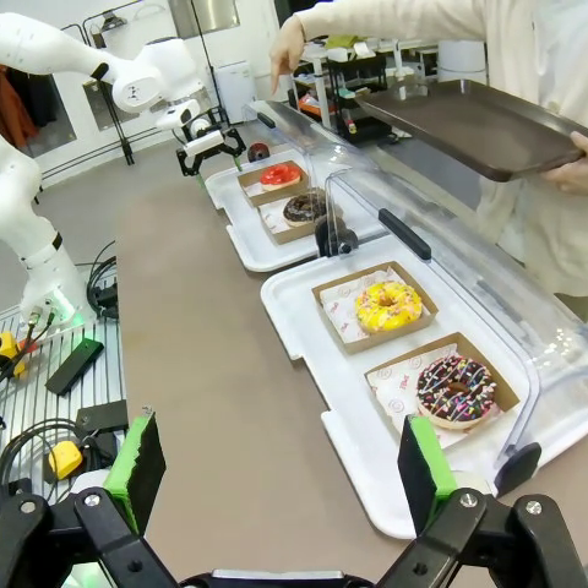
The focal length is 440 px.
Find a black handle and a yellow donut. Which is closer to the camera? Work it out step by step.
Black handle: pixel (388, 219), depth ≈ 45.7 cm
Yellow donut: pixel (391, 305), depth ≈ 59.4 cm
Depths: 45.7 < 59.4
Closer to the camera: black handle
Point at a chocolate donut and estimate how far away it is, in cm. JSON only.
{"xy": [306, 207], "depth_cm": 85.2}
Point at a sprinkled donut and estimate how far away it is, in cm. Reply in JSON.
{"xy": [457, 386], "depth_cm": 46.2}
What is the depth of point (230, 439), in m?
0.532
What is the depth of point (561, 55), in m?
0.424
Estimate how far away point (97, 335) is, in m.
0.981
